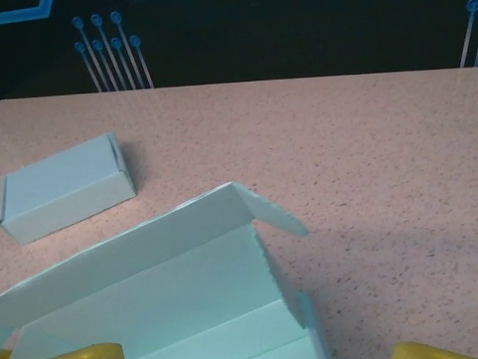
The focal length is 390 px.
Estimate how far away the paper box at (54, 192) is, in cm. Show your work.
Real size ≈ 15.3 cm
Endpoints: (0, 215), (124, 163)
Apparent size = sqrt((124 - 0)^2 + (215 - 163)^2) = 134 px
Distance from the camera = focal length * real size / apparent size = 390 * 15.3 / 134 = 44.5 cm
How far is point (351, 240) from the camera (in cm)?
38.1
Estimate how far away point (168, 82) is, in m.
0.682
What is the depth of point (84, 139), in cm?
61.7
